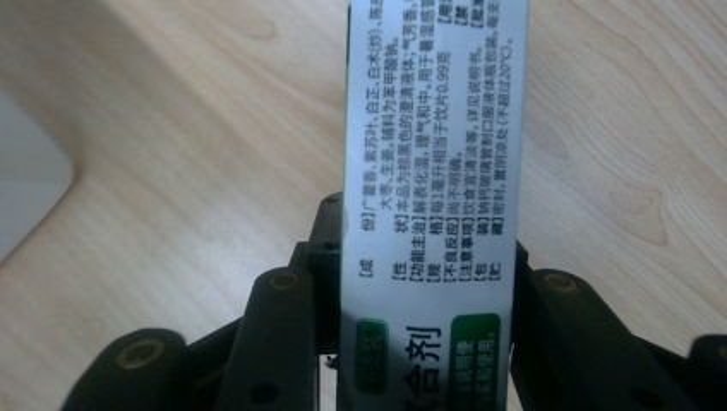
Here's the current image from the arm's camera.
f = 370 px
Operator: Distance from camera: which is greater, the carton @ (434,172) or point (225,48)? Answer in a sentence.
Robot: The more distant is point (225,48).
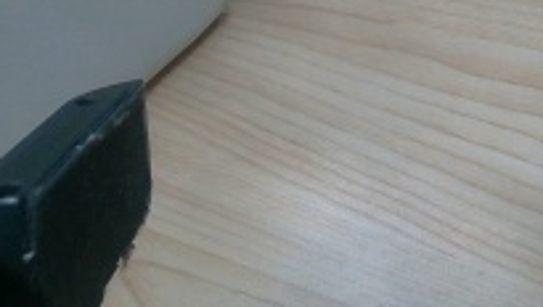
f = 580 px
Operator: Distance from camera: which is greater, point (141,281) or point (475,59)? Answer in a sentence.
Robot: The more distant is point (475,59).
